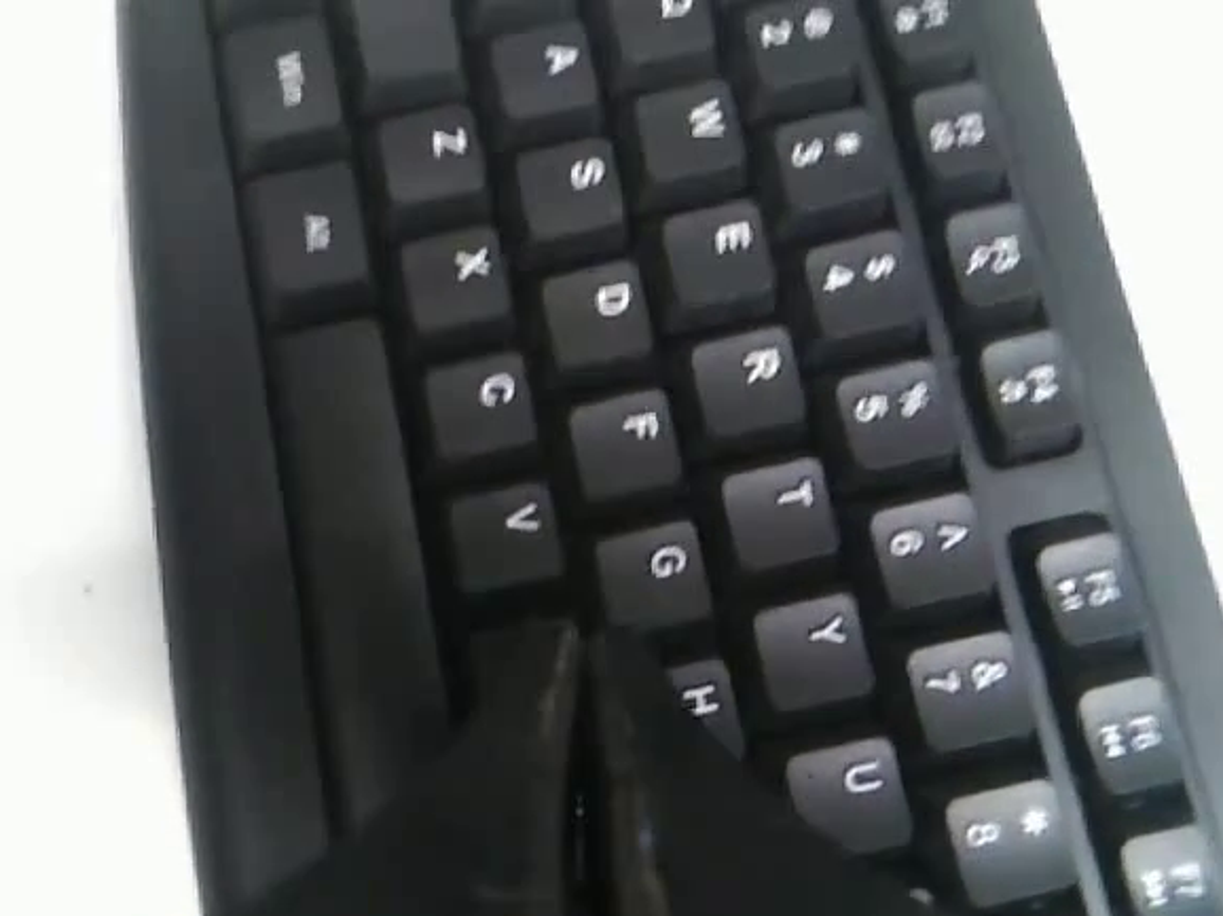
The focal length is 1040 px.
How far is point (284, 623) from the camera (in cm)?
14.7
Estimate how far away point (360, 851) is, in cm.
7.1
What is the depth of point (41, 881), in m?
0.155
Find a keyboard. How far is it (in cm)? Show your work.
Pixel: (739, 381)
Endpoints: (157, 507), (1188, 507)
Size in pixels = 1188 - 157 = 1031 px
Physical size: about 14.7 cm
Depth = focal length * physical size / size in pixels = 1040 * 14.7 / 1031 = 14.8 cm
